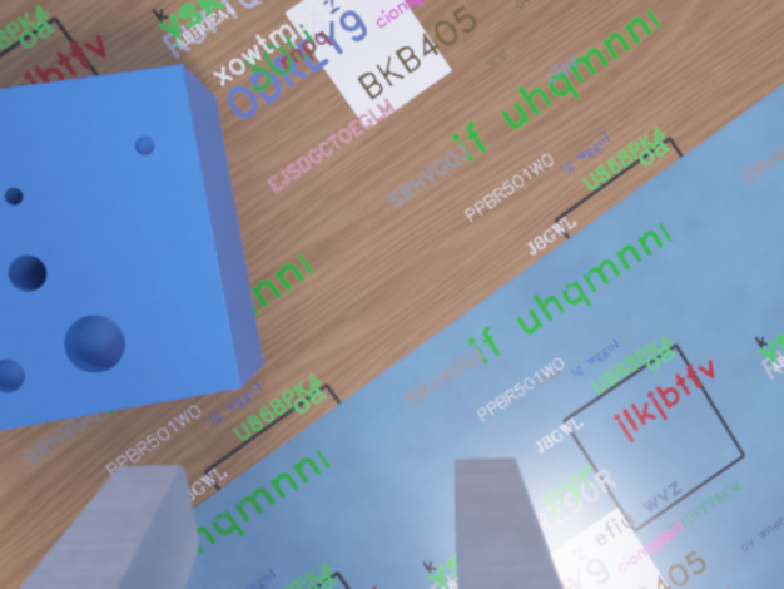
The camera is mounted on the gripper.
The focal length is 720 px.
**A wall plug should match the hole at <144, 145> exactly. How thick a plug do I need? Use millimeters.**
About 7 mm

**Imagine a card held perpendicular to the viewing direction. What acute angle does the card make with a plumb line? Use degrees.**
About 86 deg

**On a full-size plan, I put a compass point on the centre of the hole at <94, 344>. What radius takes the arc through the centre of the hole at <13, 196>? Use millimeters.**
About 63 mm

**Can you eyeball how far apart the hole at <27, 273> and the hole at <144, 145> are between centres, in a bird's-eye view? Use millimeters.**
About 66 mm

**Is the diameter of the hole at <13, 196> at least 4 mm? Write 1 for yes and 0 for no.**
1

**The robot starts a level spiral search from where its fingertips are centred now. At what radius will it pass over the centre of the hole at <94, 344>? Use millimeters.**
About 103 mm

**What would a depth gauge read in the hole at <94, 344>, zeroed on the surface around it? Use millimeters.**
About 14 mm

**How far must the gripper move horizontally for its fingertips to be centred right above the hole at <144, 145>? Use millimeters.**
About 107 mm

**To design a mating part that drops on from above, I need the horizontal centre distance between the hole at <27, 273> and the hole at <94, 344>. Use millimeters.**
About 36 mm

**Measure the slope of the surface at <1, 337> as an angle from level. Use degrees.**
About 0 deg

